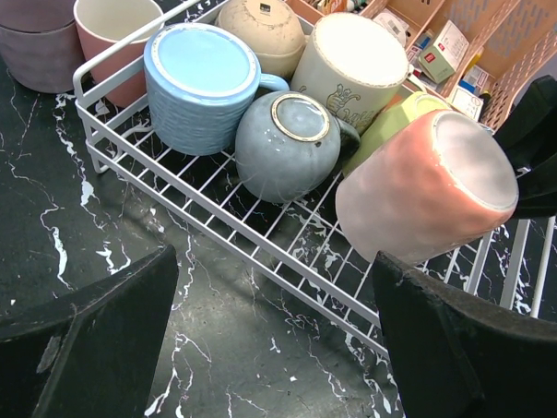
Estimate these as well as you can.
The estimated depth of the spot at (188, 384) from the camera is 31 cm.
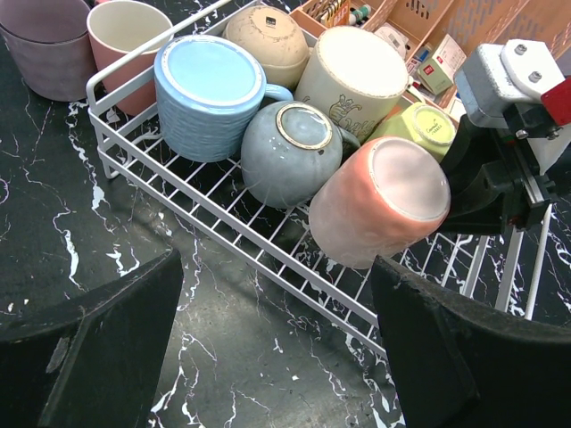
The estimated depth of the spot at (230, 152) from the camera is 36 cm.
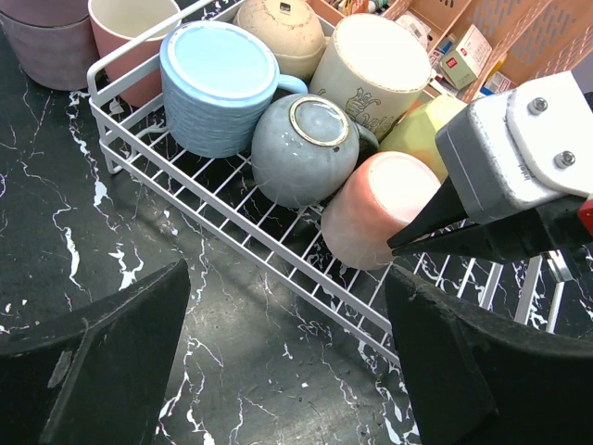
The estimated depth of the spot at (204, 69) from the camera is 30 cm.
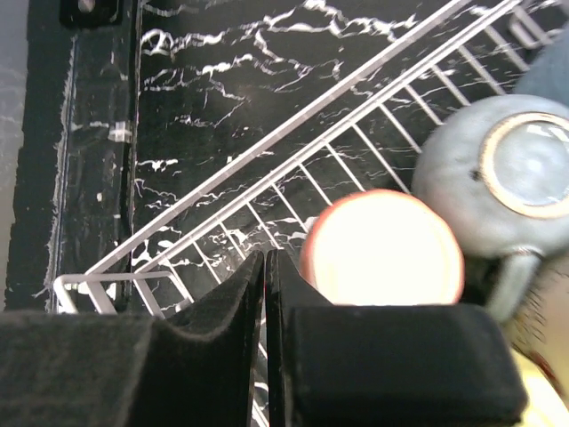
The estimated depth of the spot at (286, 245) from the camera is 32 cm.
